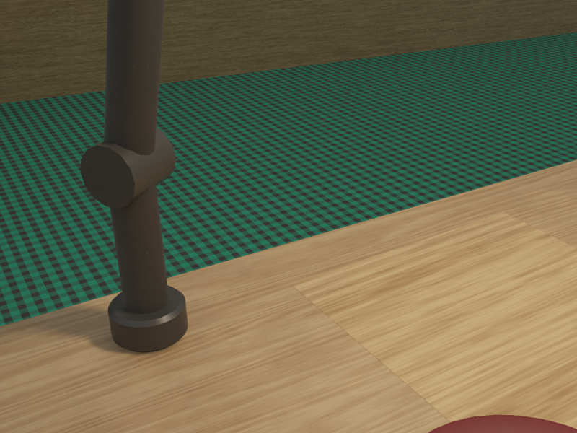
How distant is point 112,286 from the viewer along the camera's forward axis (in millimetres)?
1951

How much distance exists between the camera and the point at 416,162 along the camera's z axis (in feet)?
8.84

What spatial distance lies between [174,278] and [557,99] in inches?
117.07

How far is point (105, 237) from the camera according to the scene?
2.21 meters

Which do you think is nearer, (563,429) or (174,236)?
(563,429)

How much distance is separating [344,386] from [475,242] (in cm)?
30.4

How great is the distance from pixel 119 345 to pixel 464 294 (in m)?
0.35

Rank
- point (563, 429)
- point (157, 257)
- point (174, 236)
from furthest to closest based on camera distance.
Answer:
1. point (174, 236)
2. point (157, 257)
3. point (563, 429)

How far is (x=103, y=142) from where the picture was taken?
0.59 metres

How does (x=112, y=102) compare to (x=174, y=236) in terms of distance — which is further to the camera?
(x=174, y=236)

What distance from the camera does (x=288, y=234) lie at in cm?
219.9

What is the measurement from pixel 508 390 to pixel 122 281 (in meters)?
0.35

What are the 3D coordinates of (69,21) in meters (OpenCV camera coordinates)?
(-1.041, -0.928, 3.416)

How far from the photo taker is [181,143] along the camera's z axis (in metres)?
2.92

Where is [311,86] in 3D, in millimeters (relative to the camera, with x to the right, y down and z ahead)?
(118, -655, 3613)

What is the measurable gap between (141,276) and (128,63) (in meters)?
0.20

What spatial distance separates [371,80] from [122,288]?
3.17 meters

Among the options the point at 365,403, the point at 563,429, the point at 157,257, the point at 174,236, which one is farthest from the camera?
the point at 174,236

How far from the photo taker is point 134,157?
1.930 feet

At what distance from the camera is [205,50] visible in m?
3.72

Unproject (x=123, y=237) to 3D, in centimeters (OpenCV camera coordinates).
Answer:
(-14.4, 1.8, 62.9)

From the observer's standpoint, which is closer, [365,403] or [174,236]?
[365,403]

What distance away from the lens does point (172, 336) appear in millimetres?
669
